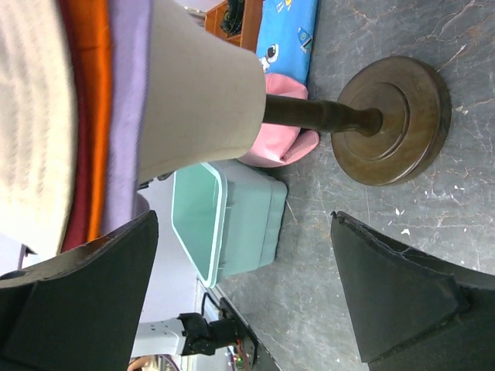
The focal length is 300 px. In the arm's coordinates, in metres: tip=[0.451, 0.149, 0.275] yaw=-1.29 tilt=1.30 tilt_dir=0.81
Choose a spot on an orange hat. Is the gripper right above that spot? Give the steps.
Orange hat: at (97, 101)
Where the gripper would land: (491, 217)
Gap right in the picture ≈ -0.011 m
Gap up in the picture ≈ 0.052 m
Picture right, in the arm's axes = (cos(yaw), sin(yaw)) = (cos(-1.29), sin(-1.29)) = (0.277, -0.961)
Picture up, in the arm's axes = (-sin(yaw), cos(yaw)) = (0.961, 0.277)
Move = gap right * picture right + gap up * picture up = -0.011 * (0.277, -0.961) + 0.052 * (0.961, 0.277) = (0.047, 0.025) m
Goal = tip + move = (0.451, 0.149) + (0.047, 0.025) = (0.498, 0.174) m
Length of the move = sqrt(0.047^2 + 0.025^2) = 0.053 m
Lined up (within 0.02 m)? 0.053 >= 0.02, so no
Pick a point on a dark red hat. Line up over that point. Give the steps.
Dark red hat: at (82, 147)
Where the gripper would land: (491, 217)
Gap right in the picture ≈ -0.017 m
Gap up in the picture ≈ 0.033 m
Picture right, in the arm's axes = (cos(yaw), sin(yaw)) = (cos(-1.29), sin(-1.29)) = (0.277, -0.961)
Picture up, in the arm's axes = (-sin(yaw), cos(yaw)) = (0.961, 0.277)
Move = gap right * picture right + gap up * picture up = -0.017 * (0.277, -0.961) + 0.033 * (0.961, 0.277) = (0.027, 0.025) m
Goal = tip + move = (0.451, 0.149) + (0.027, 0.025) = (0.478, 0.174) m
Length of the move = sqrt(0.027^2 + 0.025^2) = 0.037 m
Lined up before moving (within 0.02 m)? 0.037 >= 0.02, so no
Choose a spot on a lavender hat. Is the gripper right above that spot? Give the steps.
Lavender hat: at (128, 101)
Where the gripper would land: (491, 217)
Gap right in the picture ≈ -0.007 m
Gap up in the picture ≈ 0.053 m
Picture right, in the arm's axes = (cos(yaw), sin(yaw)) = (cos(-1.29), sin(-1.29)) = (0.277, -0.961)
Picture up, in the arm's axes = (-sin(yaw), cos(yaw)) = (0.961, 0.277)
Move = gap right * picture right + gap up * picture up = -0.007 * (0.277, -0.961) + 0.053 * (0.961, 0.277) = (0.049, 0.021) m
Goal = tip + move = (0.451, 0.149) + (0.049, 0.021) = (0.500, 0.170) m
Length of the move = sqrt(0.049^2 + 0.021^2) = 0.053 m
Lined up (within 0.02 m)? 0.053 >= 0.02, so no
